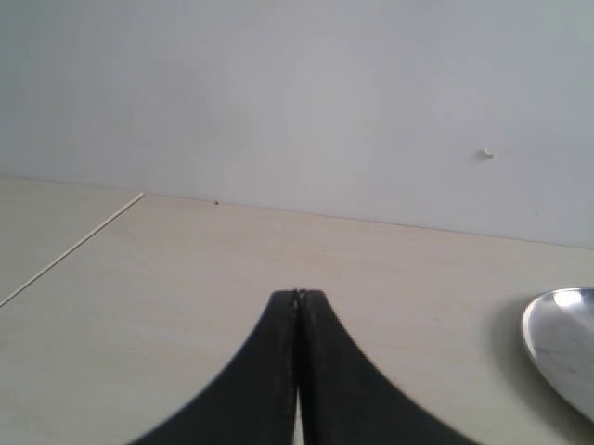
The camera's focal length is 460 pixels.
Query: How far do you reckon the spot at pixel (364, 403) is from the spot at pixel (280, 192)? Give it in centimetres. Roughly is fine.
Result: 63 cm
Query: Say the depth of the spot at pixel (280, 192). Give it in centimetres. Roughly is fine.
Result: 70 cm
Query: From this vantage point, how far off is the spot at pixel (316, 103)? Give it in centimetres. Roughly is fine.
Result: 62 cm
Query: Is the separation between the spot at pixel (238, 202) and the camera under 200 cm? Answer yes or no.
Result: yes
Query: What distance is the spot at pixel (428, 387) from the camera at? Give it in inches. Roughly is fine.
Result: 16 in
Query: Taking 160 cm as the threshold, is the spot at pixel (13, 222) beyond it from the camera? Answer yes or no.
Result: no
